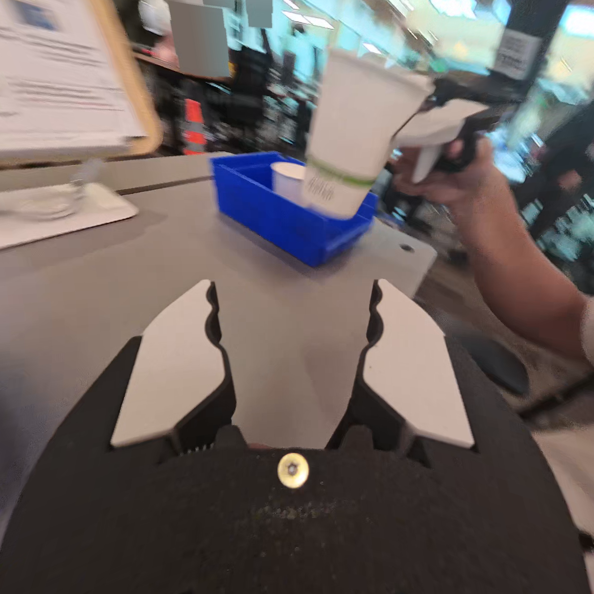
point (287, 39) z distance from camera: 146.2in.
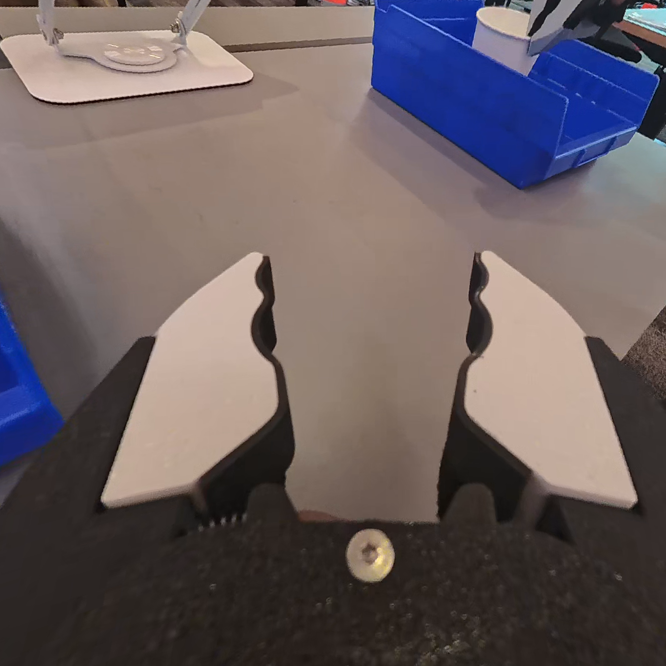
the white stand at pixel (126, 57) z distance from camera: 16.8in.
